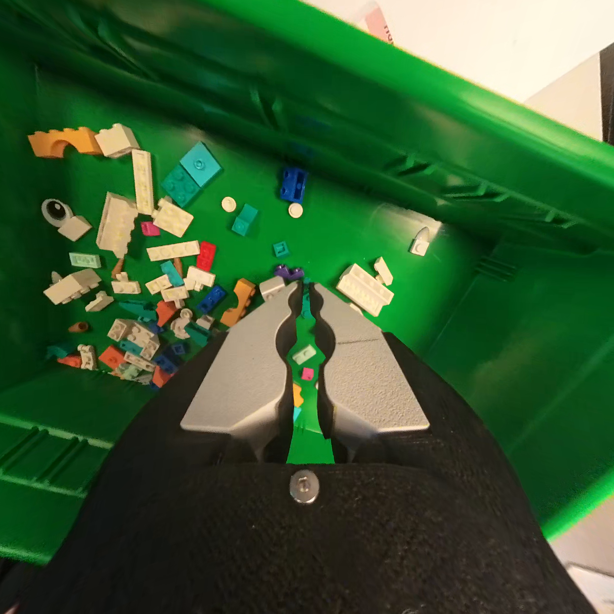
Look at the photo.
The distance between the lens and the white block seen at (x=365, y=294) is 15.8 cm.
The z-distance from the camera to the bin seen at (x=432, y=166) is 7.4 cm.
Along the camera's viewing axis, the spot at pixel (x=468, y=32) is 11.8 cm out.
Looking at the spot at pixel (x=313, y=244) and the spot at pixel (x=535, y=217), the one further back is the spot at pixel (x=313, y=244).
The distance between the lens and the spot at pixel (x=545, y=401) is 10.7 cm.
